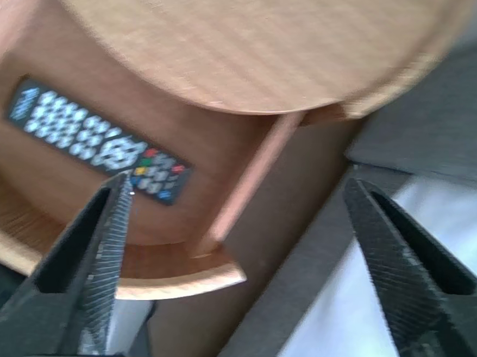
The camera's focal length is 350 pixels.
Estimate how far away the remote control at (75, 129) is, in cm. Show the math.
True span: about 18.5 cm
Edge pixels: (13, 97), (182, 186)
Span in the image = sqrt((182 - 13)^2 + (186 - 97)^2) = 191 px
Distance = focal length * true span / span in the image = 350 * 18.5 / 191 = 33.9 cm
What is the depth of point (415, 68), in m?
0.291
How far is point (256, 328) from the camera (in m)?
0.763
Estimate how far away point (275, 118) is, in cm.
34.4
